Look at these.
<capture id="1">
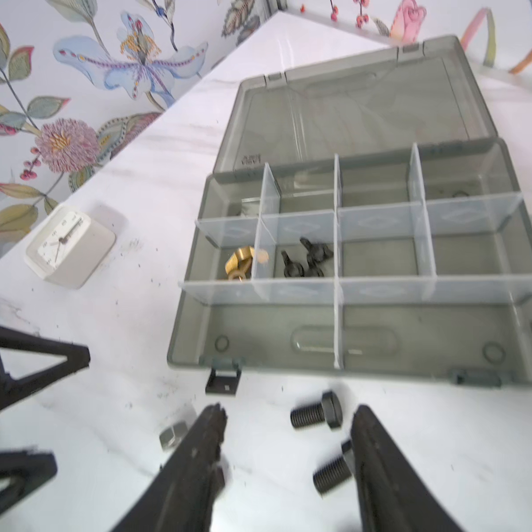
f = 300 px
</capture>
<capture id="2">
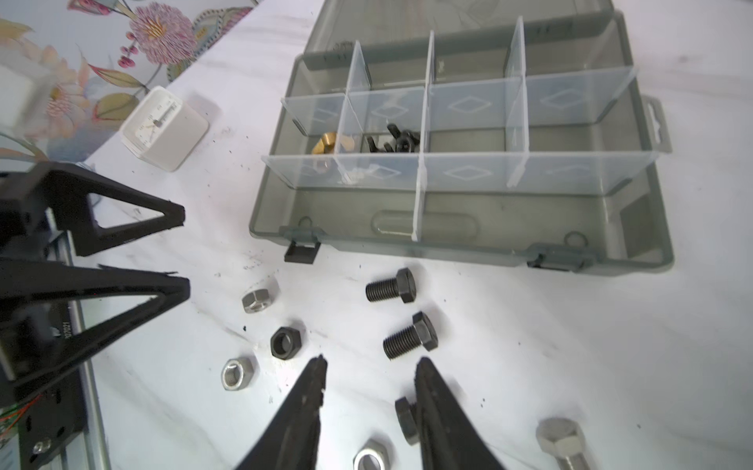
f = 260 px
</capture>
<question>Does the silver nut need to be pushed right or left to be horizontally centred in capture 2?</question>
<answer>right</answer>
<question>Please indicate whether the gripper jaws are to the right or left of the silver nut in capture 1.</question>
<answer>right</answer>
